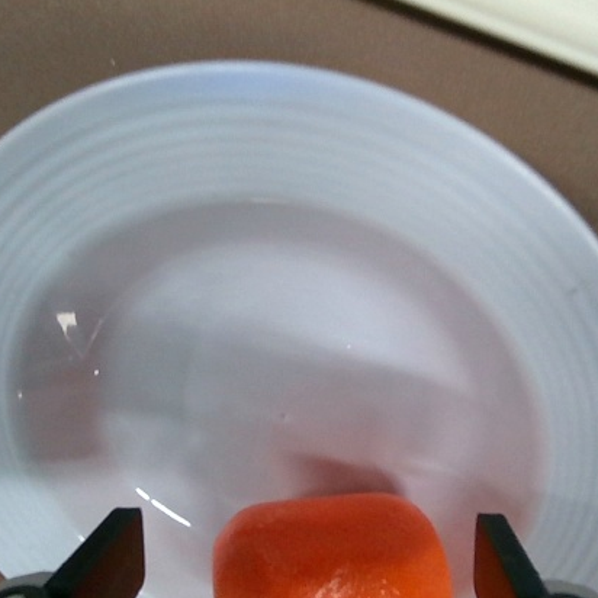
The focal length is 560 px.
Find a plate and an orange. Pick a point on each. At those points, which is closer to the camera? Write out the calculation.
Plate: at (219, 288), depth ≈ 16.3 cm
Orange: at (333, 585), depth ≈ 14.3 cm
Compare the depths: 14.3 < 16.3
Closer to the camera: orange
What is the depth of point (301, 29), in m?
0.142
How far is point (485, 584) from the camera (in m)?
0.137
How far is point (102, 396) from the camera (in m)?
0.182
